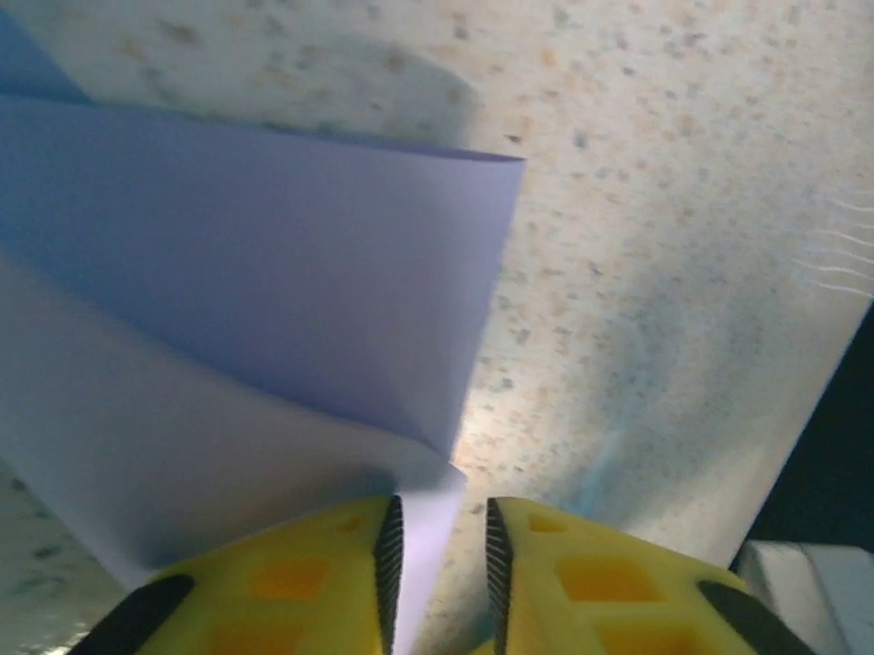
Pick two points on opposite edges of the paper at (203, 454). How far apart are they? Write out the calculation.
True size ≈ 3.0 cm
Edge pixels: (150, 572), (236, 384)
Apparent size = sqrt((236 - 150)^2 + (572 - 384)^2) = 207 px
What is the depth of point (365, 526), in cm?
7.7
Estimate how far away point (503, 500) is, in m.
0.09
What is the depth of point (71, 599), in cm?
7.0
